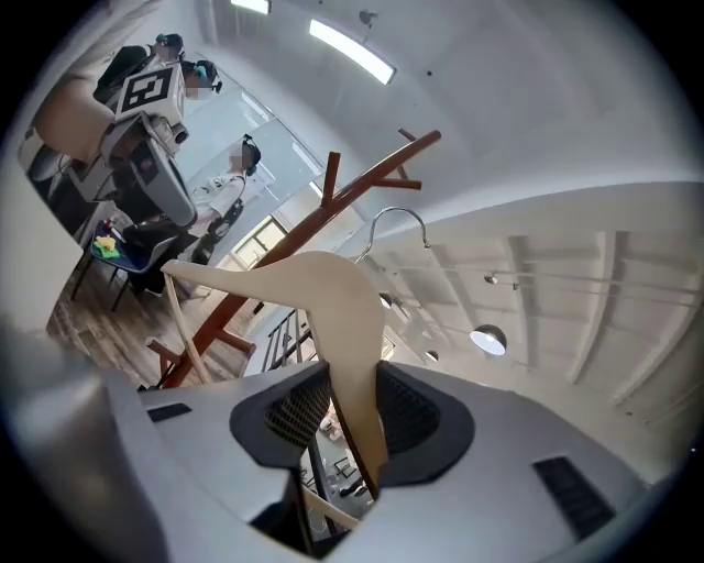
[INFO] distance from camera to the spot at pixel (442, 168): 1.95 metres
[INFO] shallower of the spot at pixel (399, 242) and the spot at pixel (400, 324): The spot at pixel (399, 242)
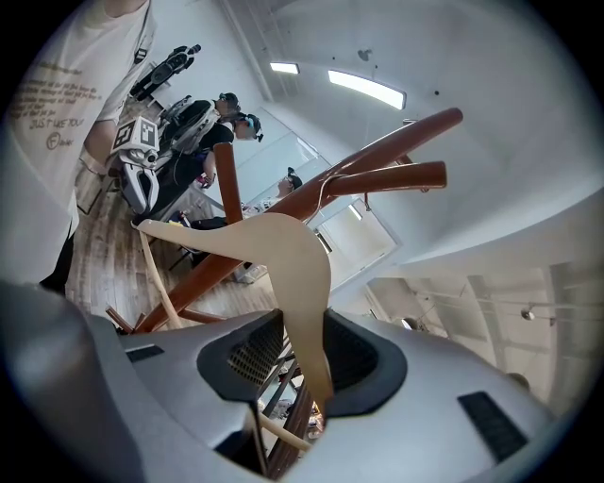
[INFO] distance from camera to the spot at pixel (190, 152): 0.87 metres
[INFO] shallower of the spot at pixel (332, 143) and the spot at pixel (299, 219): The spot at pixel (299, 219)
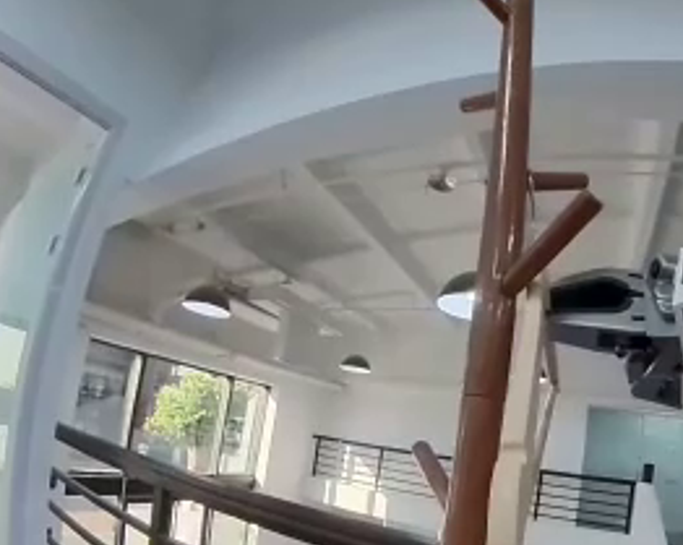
[INFO] distance from camera to the spot at pixel (97, 408): 4.83 metres
[INFO] shallower of the rack at (496, 301) and the spot at pixel (121, 168): The rack at (496, 301)
